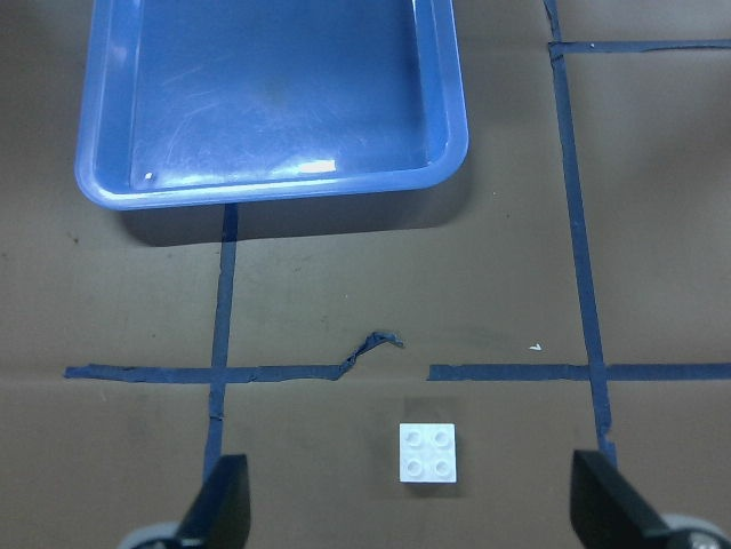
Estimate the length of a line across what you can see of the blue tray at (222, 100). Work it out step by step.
Physical span: about 26.2 cm
Edges: (82, 104), (463, 104)
Span in pixels = 463 - 82 = 381 px
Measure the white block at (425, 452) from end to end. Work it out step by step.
Physical span: about 3.1 cm
Edges: (400, 452), (455, 452)
Span in pixels = 455 - 400 = 55 px
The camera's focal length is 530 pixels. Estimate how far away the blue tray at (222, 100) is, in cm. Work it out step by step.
Depth = focal length * physical span / span in pixels = 530 * 26.2 / 381 = 36.4 cm
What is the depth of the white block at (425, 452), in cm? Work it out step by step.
Depth = focal length * physical span / span in pixels = 530 * 3.1 / 55 = 29.9 cm
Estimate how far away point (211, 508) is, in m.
0.12
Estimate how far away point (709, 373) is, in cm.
32.7
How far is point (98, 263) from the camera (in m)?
0.36
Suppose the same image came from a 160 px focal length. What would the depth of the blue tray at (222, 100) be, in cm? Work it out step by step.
Depth = focal length * physical span / span in pixels = 160 * 26.2 / 381 = 11.0 cm
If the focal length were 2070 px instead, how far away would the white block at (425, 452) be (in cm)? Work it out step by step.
Depth = focal length * physical span / span in pixels = 2070 * 3.1 / 55 = 116.7 cm
